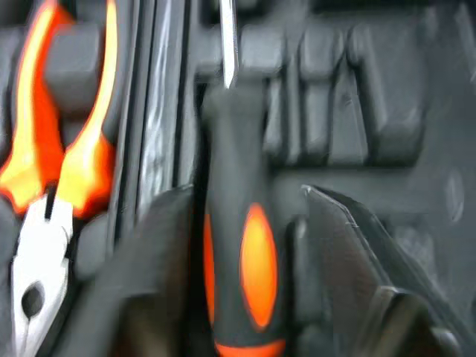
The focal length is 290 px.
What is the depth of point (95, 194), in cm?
10.3
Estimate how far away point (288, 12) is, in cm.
12.4
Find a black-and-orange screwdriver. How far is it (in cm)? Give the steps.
Pixel: (243, 245)
Edges: (205, 221), (274, 219)
Size in pixels = sqrt((274 - 205)^2 + (221 - 219)^2) = 69 px
Physical size: about 2.0 cm
Distance from the camera = focal length * physical size / size in pixels = 290 * 2.0 / 69 = 8.4 cm
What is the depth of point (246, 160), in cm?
8.7
